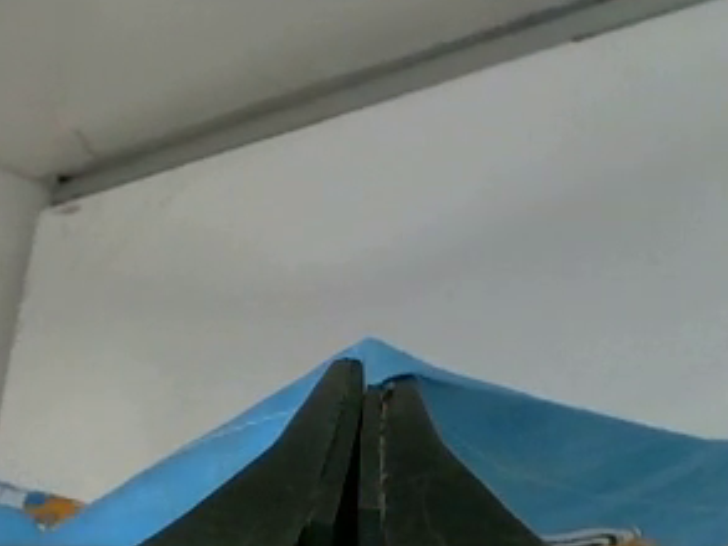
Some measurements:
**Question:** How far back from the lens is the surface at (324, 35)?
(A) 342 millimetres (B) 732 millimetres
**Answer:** B

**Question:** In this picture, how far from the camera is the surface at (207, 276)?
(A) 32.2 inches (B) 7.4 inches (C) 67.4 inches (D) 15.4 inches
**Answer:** A

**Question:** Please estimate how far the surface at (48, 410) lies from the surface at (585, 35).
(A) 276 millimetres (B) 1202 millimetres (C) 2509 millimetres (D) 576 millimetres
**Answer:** D

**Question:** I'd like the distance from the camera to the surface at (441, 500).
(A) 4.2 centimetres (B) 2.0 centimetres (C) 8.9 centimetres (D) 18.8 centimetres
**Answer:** C

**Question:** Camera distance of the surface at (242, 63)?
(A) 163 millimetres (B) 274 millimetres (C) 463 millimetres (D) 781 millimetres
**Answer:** D

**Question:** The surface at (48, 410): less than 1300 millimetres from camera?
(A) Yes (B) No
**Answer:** A

